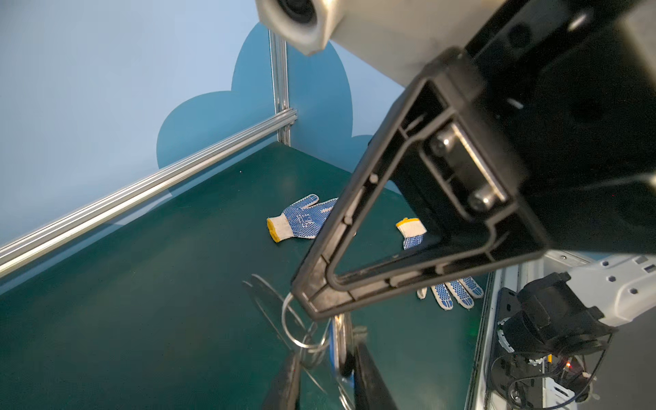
pixel (391, 351) camera range	38.2 centimeters
farther from lens, pixel (473, 151) or pixel (104, 360)	pixel (104, 360)
viewer distance to pixel (473, 251)	7.4 centimeters
pixel (438, 172) z distance from camera	7.7 centimeters
depth reading for pixel (524, 300)	32.7 centimeters
pixel (145, 116) camera range	47.7 centimeters
dist pixel (104, 360) to pixel (524, 300)	61.9 centimeters
direct distance pixel (473, 251)–pixel (473, 151)	2.9 centimeters
